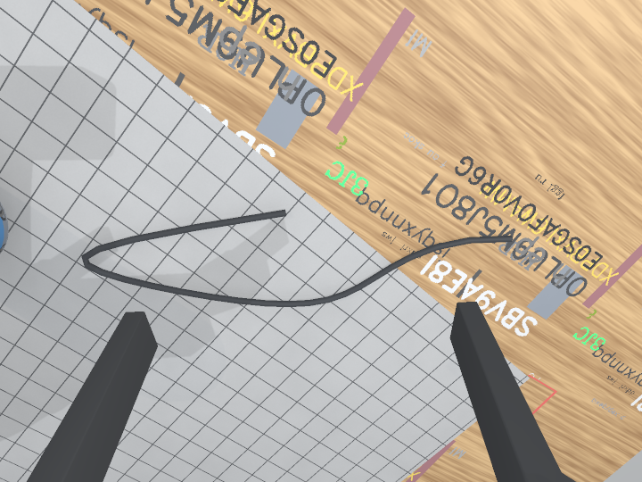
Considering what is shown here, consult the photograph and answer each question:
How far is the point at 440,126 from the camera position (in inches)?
9.59

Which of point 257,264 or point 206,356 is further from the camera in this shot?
point 206,356

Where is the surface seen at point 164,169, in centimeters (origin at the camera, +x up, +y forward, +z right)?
(4.2, 24.3, -9.1)

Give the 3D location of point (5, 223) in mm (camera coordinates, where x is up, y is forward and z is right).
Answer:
(10, 244, -183)

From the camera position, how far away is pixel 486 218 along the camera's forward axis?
10.51 inches

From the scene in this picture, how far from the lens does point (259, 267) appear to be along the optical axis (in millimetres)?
270

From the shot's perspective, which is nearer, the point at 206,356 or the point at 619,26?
the point at 619,26

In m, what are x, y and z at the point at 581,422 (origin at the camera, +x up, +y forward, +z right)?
(-0.147, 0.339, 0.211)

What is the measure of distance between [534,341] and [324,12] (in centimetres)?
26.2

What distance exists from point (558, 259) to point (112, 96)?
0.29m

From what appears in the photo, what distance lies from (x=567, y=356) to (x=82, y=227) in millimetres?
347

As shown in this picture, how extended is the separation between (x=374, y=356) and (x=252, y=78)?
202mm

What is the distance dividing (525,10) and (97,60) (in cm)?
22.8

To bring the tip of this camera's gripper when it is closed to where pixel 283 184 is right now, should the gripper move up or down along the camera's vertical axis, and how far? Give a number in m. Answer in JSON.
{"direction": "up", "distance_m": 0.061}

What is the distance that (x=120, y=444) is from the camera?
32.0 cm

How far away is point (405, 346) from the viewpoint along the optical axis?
0.986ft

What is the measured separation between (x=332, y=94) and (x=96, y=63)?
126mm

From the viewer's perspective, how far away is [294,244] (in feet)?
0.87

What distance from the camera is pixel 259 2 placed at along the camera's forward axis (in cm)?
21.5

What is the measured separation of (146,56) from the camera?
221 millimetres

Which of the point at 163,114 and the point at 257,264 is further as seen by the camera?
the point at 257,264

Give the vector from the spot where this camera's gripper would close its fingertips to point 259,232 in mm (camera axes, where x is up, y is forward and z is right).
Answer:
(32, 129, -32)

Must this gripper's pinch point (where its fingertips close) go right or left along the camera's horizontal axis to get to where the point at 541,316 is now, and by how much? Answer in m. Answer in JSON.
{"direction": "right", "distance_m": 0.163}

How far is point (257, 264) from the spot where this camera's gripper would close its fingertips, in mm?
142

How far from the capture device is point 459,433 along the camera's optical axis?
33.5cm
